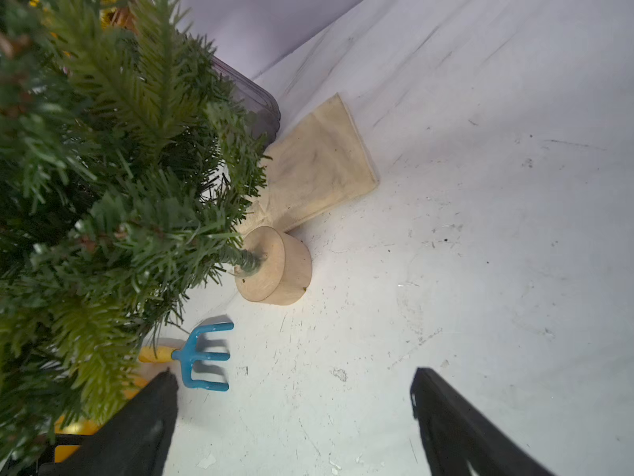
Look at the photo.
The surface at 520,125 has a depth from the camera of 0.228 m.
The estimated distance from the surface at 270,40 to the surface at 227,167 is 0.424 m.
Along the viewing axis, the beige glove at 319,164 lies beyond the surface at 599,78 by 0.120 m.
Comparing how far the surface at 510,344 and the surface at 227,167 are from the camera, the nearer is the surface at 227,167.
